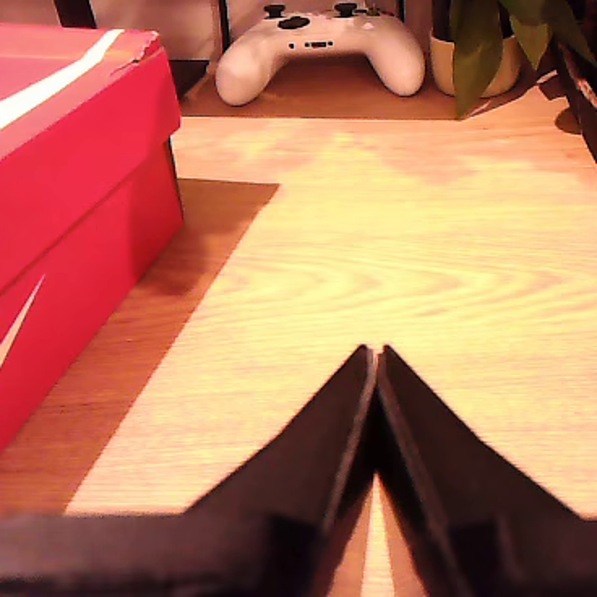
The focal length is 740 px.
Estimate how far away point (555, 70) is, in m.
0.56
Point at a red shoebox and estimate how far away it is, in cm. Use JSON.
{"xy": [5, 182], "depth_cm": 26.6}
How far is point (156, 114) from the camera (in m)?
0.36
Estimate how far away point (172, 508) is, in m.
0.26
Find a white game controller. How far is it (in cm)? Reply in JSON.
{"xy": [351, 30], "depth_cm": 55.0}
